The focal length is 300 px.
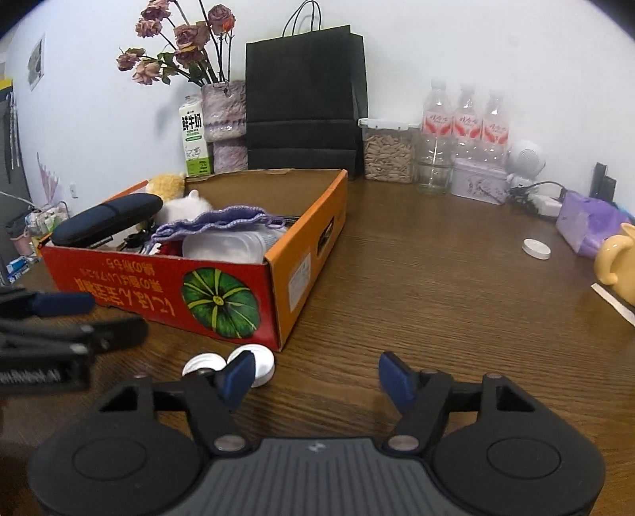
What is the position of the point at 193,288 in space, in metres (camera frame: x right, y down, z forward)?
(-0.082, 0.001, 0.181)

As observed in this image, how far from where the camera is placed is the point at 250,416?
15.8 centimetres

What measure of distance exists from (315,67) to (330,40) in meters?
0.07

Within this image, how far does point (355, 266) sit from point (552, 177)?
0.58 m

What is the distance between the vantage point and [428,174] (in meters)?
0.49

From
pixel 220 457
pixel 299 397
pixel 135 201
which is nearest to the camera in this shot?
pixel 220 457

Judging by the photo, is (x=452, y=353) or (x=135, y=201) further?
(x=135, y=201)

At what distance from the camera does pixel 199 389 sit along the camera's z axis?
0.258ft

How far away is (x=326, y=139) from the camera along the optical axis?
54.1cm

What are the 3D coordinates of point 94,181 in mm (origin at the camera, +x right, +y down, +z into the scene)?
(-1103, -515, 1074)

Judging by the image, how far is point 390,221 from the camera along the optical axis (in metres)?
0.38

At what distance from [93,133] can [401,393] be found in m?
1.51

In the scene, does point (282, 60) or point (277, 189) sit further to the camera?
point (282, 60)

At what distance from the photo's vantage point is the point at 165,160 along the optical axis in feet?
2.82

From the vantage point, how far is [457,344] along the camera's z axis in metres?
0.20

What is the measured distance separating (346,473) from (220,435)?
0.096 feet

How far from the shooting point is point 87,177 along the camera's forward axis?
42.54 inches

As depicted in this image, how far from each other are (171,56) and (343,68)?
0.47m

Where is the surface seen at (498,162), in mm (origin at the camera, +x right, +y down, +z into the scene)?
(366, -252, 481)

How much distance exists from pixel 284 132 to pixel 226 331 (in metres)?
0.51

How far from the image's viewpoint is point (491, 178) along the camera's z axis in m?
0.44

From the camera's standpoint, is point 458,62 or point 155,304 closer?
point 155,304

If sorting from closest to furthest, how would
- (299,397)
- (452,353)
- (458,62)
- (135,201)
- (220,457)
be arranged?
1. (220,457)
2. (299,397)
3. (452,353)
4. (135,201)
5. (458,62)
